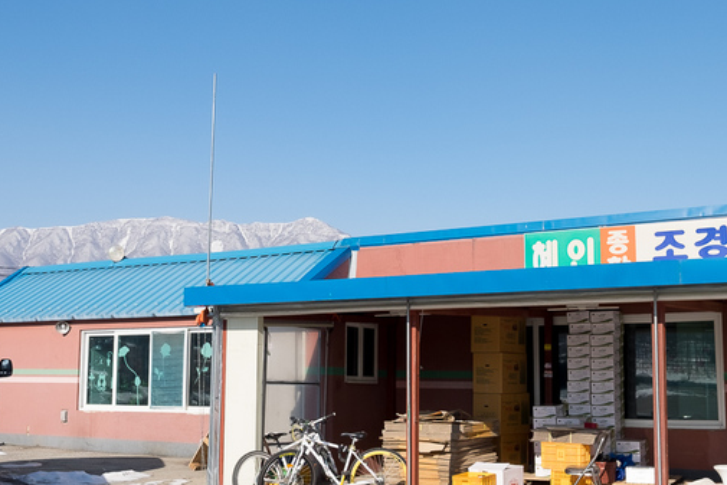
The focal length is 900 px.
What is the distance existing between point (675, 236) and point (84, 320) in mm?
12810

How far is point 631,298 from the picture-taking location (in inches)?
372

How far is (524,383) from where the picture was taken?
14.7 meters

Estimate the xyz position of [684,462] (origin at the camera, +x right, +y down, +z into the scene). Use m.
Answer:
(4.74, 3.26, 13.03)

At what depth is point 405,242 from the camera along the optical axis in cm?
1589

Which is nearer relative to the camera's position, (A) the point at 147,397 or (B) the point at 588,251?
(B) the point at 588,251

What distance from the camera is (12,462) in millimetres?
16853

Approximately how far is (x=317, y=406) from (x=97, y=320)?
8.11 metres

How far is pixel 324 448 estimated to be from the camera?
1167cm

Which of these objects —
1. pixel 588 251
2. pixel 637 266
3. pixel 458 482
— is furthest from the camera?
pixel 588 251

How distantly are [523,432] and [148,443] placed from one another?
8256 millimetres

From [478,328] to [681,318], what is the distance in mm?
3059

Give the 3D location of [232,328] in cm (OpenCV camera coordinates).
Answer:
(-177, 118, 1224)

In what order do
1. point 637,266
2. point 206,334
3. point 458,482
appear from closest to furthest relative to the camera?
point 637,266 → point 458,482 → point 206,334

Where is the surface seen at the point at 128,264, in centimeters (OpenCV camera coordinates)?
(-585, 57, 2275)

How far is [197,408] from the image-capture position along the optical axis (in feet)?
60.3

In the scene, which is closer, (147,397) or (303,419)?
(303,419)

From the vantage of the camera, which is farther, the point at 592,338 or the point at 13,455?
the point at 13,455

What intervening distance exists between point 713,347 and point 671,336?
0.64 m

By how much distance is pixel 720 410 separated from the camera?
12.9 metres

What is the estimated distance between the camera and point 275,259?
2037 cm

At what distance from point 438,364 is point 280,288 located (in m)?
4.68

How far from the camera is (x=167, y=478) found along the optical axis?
1472cm
